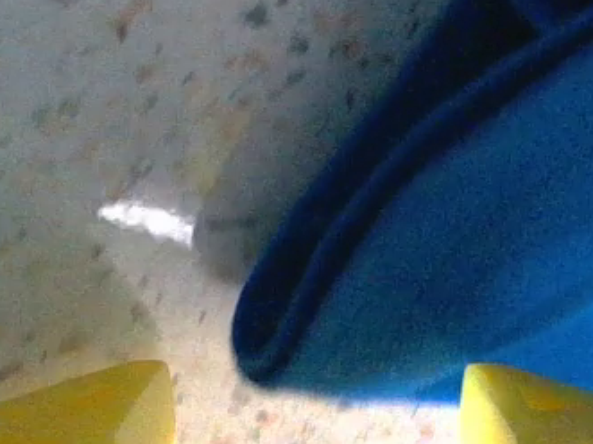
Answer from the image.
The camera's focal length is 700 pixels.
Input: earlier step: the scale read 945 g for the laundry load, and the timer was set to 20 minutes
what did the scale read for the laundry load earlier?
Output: 945 g
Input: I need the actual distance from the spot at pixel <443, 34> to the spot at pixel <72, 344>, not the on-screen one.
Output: It's about 5.9 cm.
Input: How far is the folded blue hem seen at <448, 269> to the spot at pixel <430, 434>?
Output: roughly 5.1 cm
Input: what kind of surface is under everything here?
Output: a pale speckled surface
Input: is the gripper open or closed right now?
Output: it's open
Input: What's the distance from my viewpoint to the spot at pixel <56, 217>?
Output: Estimated at 7.8 cm.
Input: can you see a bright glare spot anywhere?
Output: yes, there's a bright white reflection on the left side.
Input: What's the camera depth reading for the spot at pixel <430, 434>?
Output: 12.8 cm.
